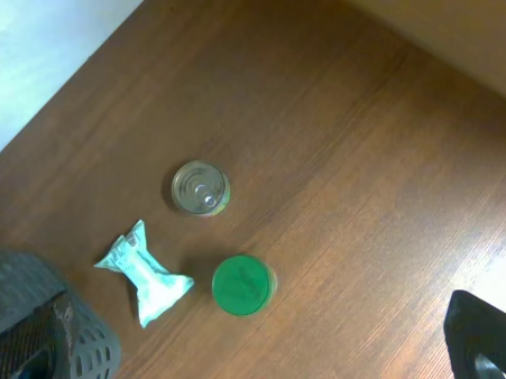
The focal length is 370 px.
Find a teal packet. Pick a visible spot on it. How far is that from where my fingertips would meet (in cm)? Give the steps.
Where the fingertips would meet: pixel (261, 309), depth ≈ 9.5 cm
Teal packet: pixel (162, 287), depth ≈ 46.2 cm
Forward = object depth - fingertip depth = 46.2 - 9.5 = 36.7 cm
Right of the fingertips ≈ -12.8 cm
Down from the fingertips ≈ 10.7 cm
Total distance = √(forward² + right² + down²) = √(36.7² + (-12.8)² + 10.7²) = 40.3 cm
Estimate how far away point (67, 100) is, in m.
0.593
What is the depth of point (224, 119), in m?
0.547
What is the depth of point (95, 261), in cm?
52.0
